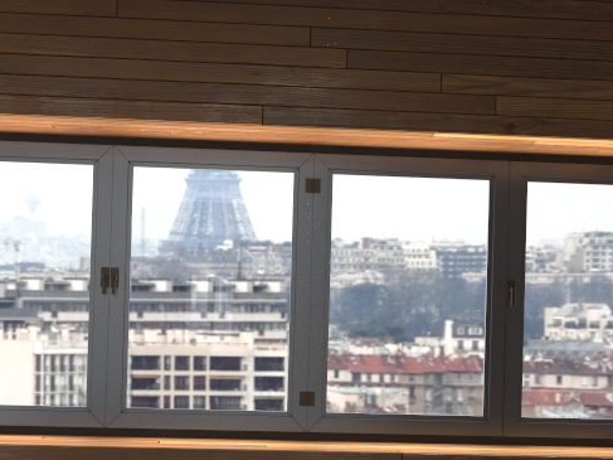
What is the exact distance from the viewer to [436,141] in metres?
5.26

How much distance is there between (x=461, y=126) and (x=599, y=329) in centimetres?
130

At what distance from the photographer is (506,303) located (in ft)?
17.9

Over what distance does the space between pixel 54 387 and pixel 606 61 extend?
295 cm

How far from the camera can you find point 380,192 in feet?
17.9

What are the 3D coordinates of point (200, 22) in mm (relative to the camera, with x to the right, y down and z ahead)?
(-466, -908, 4983)

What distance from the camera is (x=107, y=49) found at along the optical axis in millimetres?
4925

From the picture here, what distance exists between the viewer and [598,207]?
5.56 meters

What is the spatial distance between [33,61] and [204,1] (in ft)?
2.59

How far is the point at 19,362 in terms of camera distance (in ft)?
17.2

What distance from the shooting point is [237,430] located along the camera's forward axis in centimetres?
528

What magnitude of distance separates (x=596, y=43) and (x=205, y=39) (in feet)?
5.74

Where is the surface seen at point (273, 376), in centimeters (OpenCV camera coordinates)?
(-16, 70, 534)

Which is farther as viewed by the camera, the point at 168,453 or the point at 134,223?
the point at 134,223

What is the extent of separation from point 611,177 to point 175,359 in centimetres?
231

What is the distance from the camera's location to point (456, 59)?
5.07m

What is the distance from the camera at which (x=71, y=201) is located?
5322 mm

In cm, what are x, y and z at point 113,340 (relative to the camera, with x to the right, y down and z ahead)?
(-92, 53, 526)

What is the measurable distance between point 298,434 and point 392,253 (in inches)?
38.7

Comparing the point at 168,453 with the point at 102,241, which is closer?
the point at 168,453
